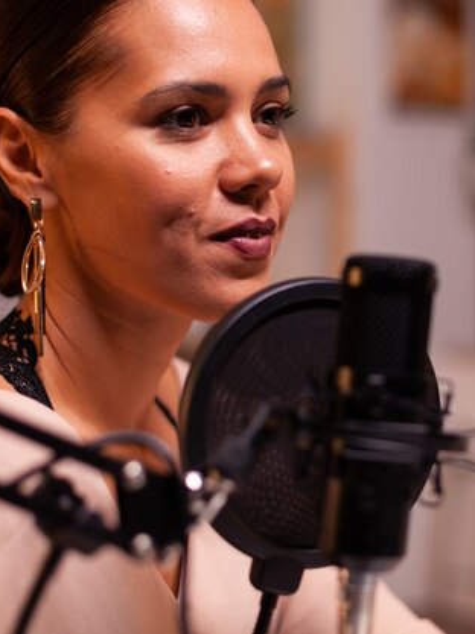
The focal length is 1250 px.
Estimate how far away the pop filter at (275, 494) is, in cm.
68.9
